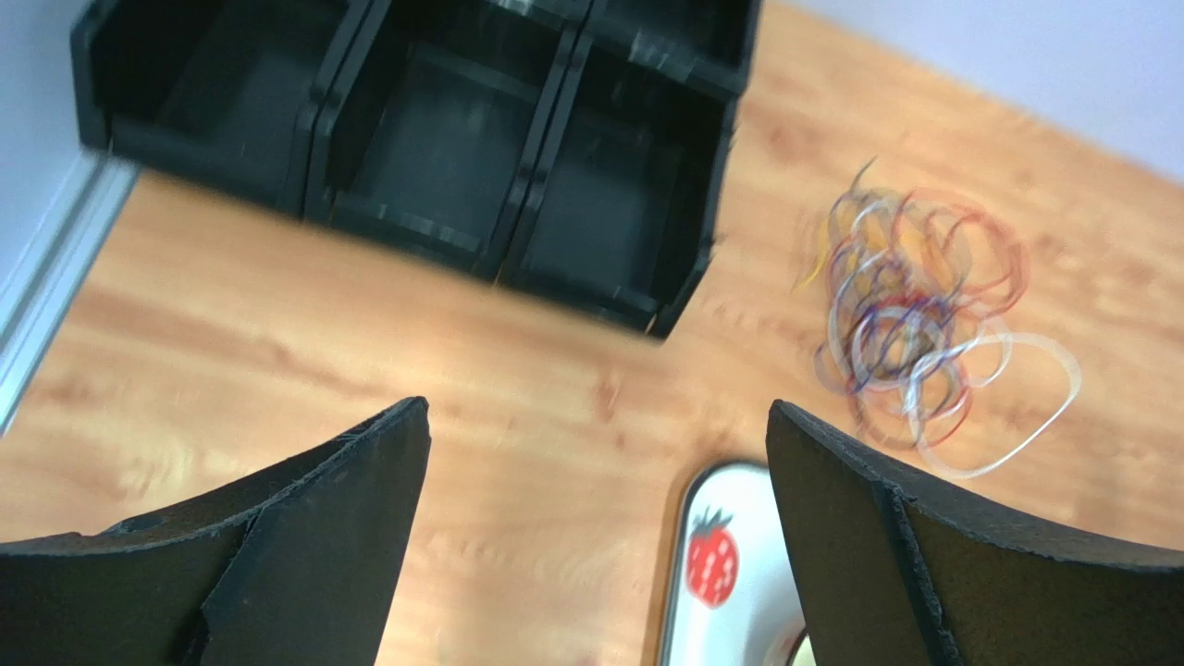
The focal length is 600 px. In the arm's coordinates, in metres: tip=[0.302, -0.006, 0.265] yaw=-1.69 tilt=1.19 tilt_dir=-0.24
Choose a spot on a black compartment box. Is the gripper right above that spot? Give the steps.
Black compartment box: at (610, 248)
Going straight down, the gripper lands at: (486, 480)
Offset right in the image ~ 0.080 m
Offset up in the image ~ 0.171 m
Image right, in the arm's axes = (cos(yaw), sin(yaw)) = (cos(-1.69), sin(-1.69)) = (-0.119, -0.993)
Image up, in the arm's axes = (-sin(yaw), cos(yaw)) = (0.993, -0.119)
Move = offset right * image right + offset up * image up = 0.080 * (-0.119, -0.993) + 0.171 * (0.993, -0.119) = (0.160, -0.100) m
Goal = tip + move = (0.302, -0.006) + (0.160, -0.100) = (0.462, -0.106) m
Distance to move = sqrt(0.160**2 + (-0.100)**2) = 0.189 m
Lined up (within 0.02 m)? 0.189 >= 0.02, so no
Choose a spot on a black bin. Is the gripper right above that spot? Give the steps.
Black bin: at (203, 72)
Going straight down, the gripper lands at: (486, 480)
Offset right in the image ~ -0.202 m
Offset up in the image ~ 0.255 m
Image right, in the arm's axes = (cos(yaw), sin(yaw)) = (cos(-1.69), sin(-1.69)) = (-0.119, -0.993)
Image up, in the arm's axes = (-sin(yaw), cos(yaw)) = (0.993, -0.119)
Move = offset right * image right + offset up * image up = -0.202 * (-0.119, -0.993) + 0.255 * (0.993, -0.119) = (0.277, 0.170) m
Goal = tip + move = (0.302, -0.006) + (0.277, 0.170) = (0.579, 0.164) m
Distance to move = sqrt(0.277**2 + 0.170**2) = 0.325 m
Lined up (within 0.02 m)? 0.325 >= 0.02, so no
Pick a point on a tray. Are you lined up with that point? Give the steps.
Tray: at (737, 627)
Going straight down, the gripper lands at: (486, 480)
Offset right in the image ~ 0.174 m
Offset up in the image ~ -0.092 m
Image right, in the arm's axes = (cos(yaw), sin(yaw)) = (cos(-1.69), sin(-1.69)) = (-0.119, -0.993)
Image up, in the arm's axes = (-sin(yaw), cos(yaw)) = (0.993, -0.119)
Move = offset right * image right + offset up * image up = 0.174 * (-0.119, -0.993) + (-0.092) * (0.993, -0.119) = (-0.112, -0.162) m
Goal = tip + move = (0.302, -0.006) + (-0.112, -0.162) = (0.190, -0.168) m
Distance to move = sqrt((-0.112)**2 + (-0.162)**2) = 0.197 m
Lined up (within 0.02 m)? 0.197 >= 0.02, so no
